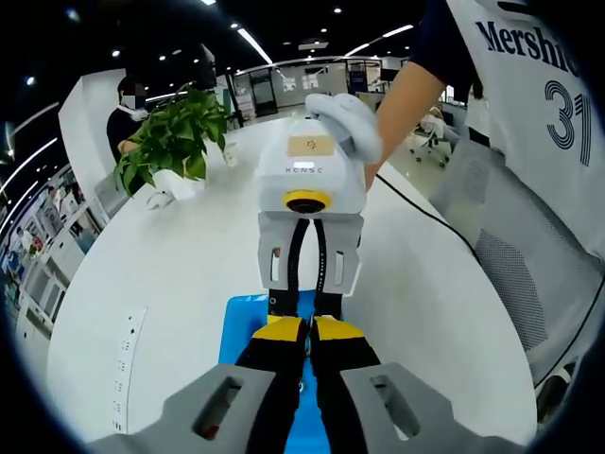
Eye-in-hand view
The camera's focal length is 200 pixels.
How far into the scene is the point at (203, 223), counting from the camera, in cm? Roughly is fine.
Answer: 43 cm
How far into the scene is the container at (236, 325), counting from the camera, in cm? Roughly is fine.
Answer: 20 cm
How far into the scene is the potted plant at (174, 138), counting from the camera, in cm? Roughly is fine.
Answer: 39 cm
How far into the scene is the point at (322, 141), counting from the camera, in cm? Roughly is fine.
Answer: 10 cm
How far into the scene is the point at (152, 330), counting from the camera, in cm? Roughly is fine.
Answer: 22 cm
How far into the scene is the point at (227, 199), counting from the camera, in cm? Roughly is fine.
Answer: 50 cm
